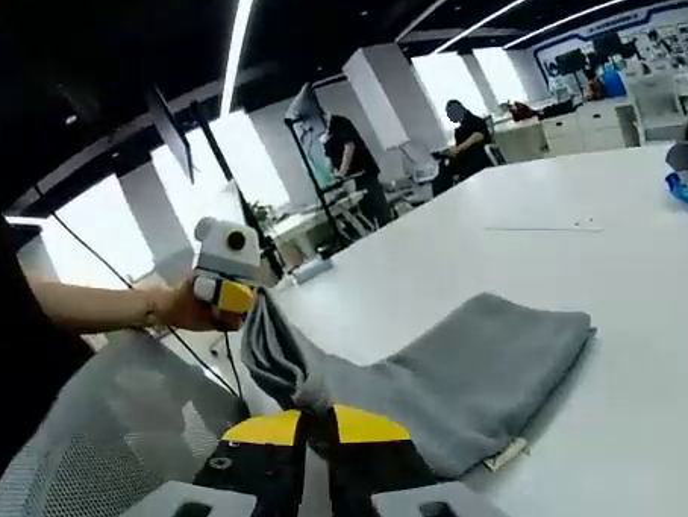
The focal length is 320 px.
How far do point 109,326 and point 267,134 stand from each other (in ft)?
15.591

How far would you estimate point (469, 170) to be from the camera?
2.752 m

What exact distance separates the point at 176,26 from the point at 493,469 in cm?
333.2

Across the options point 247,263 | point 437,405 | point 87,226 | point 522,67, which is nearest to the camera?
point 437,405

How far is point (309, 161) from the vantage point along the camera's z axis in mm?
2125

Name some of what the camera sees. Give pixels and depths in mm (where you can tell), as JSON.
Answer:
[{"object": "white table", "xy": [653, 367]}, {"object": "towel", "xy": [472, 367], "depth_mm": 272}]

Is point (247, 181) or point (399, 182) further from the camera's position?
point (247, 181)

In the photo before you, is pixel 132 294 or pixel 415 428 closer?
pixel 415 428

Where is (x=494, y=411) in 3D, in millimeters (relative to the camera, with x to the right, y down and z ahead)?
(120, 116, 209)

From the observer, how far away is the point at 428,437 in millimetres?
214

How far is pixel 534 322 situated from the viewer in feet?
0.918

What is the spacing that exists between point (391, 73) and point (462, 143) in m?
2.116

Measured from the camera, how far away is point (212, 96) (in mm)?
3629

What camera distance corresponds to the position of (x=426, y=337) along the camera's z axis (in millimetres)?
341

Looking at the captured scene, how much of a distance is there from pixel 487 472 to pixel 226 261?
33.8 centimetres

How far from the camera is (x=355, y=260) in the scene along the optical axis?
86.9cm

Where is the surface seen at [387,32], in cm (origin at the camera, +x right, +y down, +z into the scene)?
(71.8, -323.8, 376.5)

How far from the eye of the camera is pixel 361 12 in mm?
3066
